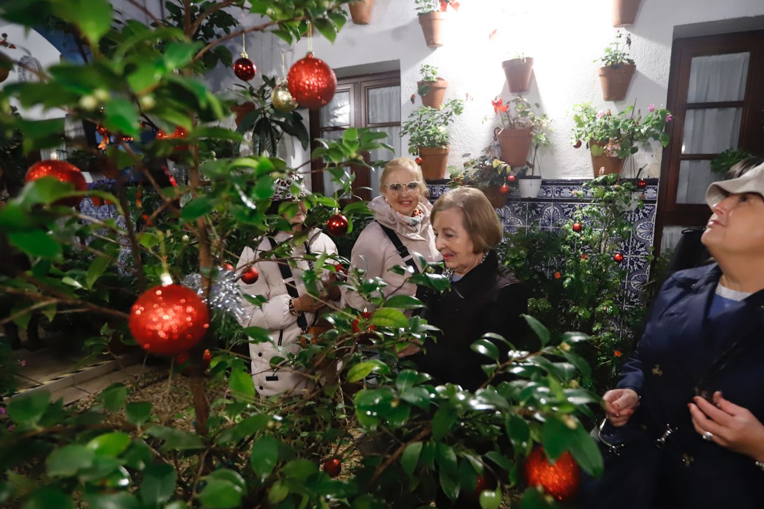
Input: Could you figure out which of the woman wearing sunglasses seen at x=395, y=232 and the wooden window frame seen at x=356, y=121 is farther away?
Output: the wooden window frame
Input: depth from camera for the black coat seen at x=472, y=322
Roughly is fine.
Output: 1.7 meters
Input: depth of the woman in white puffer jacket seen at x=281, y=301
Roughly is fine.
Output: 2.1 meters
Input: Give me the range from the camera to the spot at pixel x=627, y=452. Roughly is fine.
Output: 1.3 meters
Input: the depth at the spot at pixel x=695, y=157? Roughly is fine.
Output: 3.1 meters
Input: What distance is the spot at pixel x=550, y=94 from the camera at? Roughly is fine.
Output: 3.2 meters
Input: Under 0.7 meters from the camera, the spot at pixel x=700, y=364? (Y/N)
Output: N
